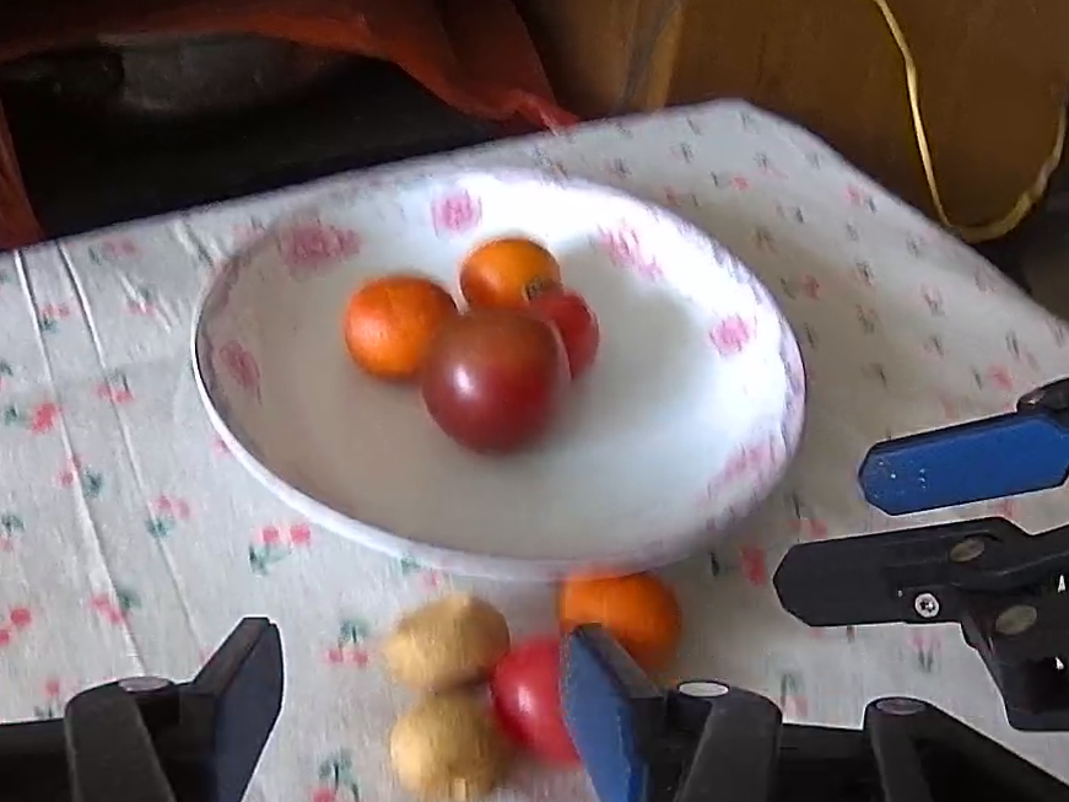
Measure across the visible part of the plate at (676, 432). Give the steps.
Actual size ~ 17.5 cm
Edges: (196, 375), (803, 375)
Apparent size = 803 - 196 = 607 px
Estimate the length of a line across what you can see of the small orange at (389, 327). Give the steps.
Actual size ~ 3.3 cm
Edges: (362, 368), (424, 276)
Apparent size = sqrt((424 - 362)**2 + (368 - 276)**2) = 111 px
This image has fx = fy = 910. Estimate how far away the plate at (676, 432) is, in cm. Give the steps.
Depth = focal length * actual size / apparent size = 910 * 17.5 / 607 = 26.2 cm
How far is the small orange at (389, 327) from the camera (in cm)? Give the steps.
Depth = focal length * actual size / apparent size = 910 * 3.3 / 111 = 27.1 cm
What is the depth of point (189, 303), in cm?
31.0
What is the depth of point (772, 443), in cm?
23.6
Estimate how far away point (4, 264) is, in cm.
31.7
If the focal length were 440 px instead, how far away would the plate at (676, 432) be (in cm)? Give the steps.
Depth = focal length * actual size / apparent size = 440 * 17.5 / 607 = 12.7 cm
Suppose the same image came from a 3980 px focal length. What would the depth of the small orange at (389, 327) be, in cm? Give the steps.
Depth = focal length * actual size / apparent size = 3980 * 3.3 / 111 = 118.3 cm
